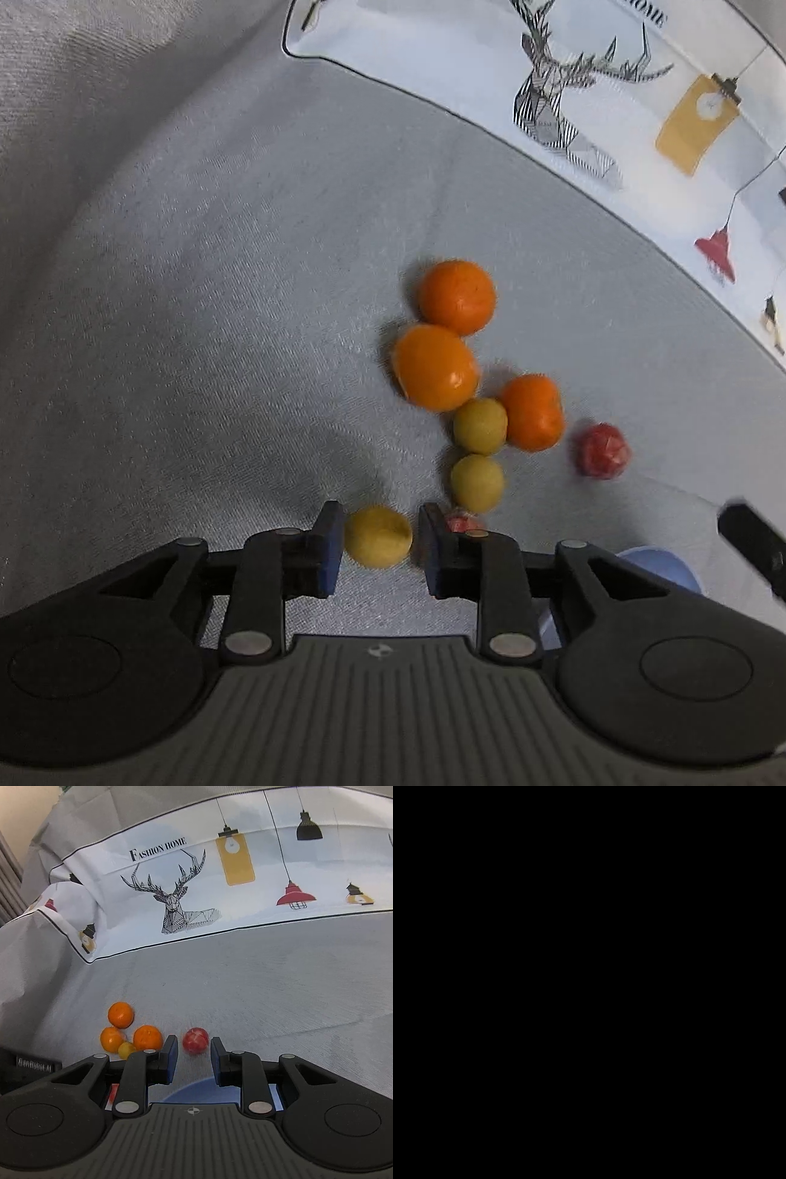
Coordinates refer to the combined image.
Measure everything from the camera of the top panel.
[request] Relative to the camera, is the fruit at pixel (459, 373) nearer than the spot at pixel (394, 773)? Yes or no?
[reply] No.
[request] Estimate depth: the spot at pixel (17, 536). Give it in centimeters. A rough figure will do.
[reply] The depth is 13 cm.
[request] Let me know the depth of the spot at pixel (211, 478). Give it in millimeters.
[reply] I'd estimate 174 mm.
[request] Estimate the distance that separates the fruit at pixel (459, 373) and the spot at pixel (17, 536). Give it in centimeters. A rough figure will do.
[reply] They're about 21 cm apart.
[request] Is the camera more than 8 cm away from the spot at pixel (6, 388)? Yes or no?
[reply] Yes.
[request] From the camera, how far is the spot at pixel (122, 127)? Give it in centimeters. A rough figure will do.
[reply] Around 13 cm.
